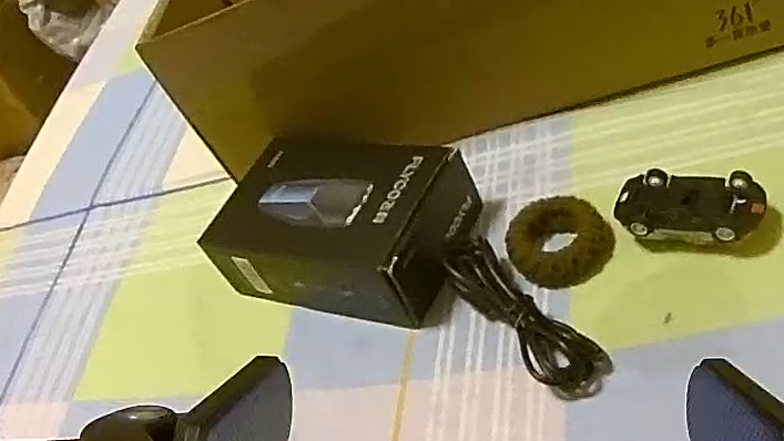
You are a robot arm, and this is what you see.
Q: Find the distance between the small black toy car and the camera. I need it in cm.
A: 34.9 centimeters
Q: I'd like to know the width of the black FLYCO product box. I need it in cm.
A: 8.6 centimeters
